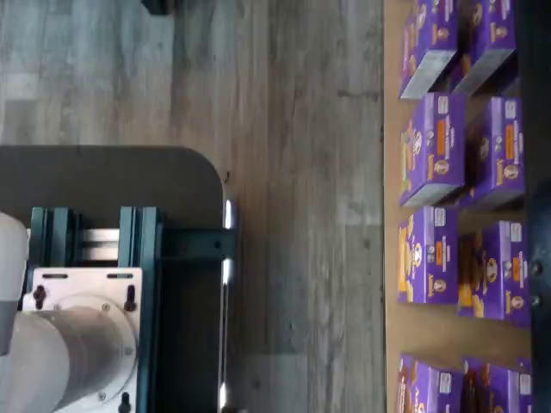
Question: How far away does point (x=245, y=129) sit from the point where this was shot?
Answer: about 41.1 inches

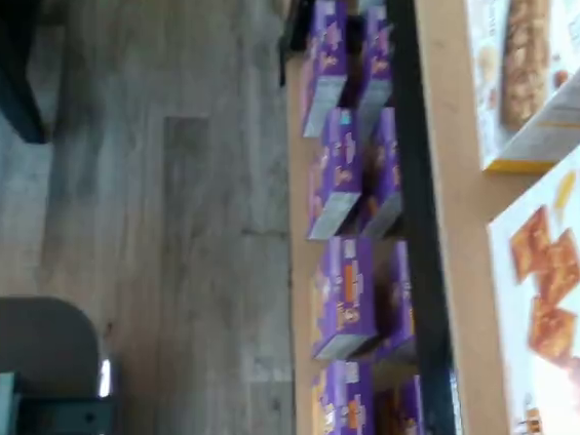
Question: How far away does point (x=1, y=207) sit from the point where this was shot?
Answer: about 42.4 inches

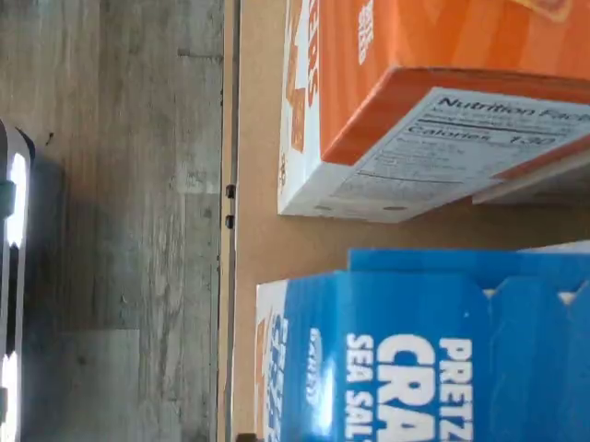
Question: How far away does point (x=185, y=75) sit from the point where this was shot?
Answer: about 41.1 inches

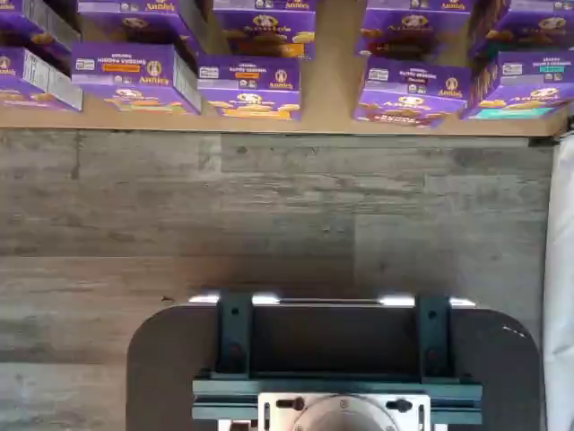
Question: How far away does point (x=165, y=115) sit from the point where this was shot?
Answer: about 36.2 inches

